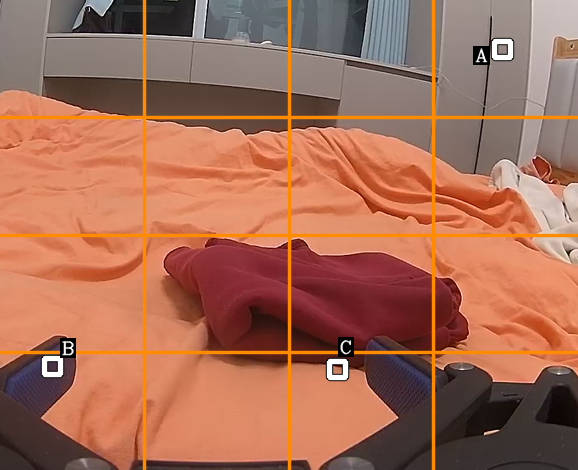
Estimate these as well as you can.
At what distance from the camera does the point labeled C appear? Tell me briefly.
It's 282mm away.
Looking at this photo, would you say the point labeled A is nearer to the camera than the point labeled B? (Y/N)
N
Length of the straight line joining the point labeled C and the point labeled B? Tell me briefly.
Roughly 200mm.
